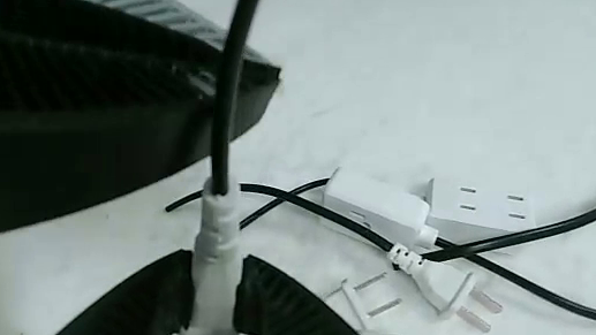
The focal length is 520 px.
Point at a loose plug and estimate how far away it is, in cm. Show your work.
Position in the image: (439, 286)
Edges: (434, 307), (451, 266)
Size in pixels = √((451 - 434)² + (307 - 266)²) = 44 px
Physical size ≈ 2.2 cm
Depth = focal length × physical size / size in pixels = 520 × 2.2 / 44 = 26.0 cm
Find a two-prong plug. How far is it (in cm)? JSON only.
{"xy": [211, 219], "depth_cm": 11.2}
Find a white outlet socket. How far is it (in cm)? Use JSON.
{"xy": [480, 208], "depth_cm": 25.7}
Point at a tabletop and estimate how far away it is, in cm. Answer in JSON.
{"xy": [439, 53], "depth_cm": 37.4}
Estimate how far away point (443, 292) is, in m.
0.244
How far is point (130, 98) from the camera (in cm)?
8.7
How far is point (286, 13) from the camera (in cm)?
43.6
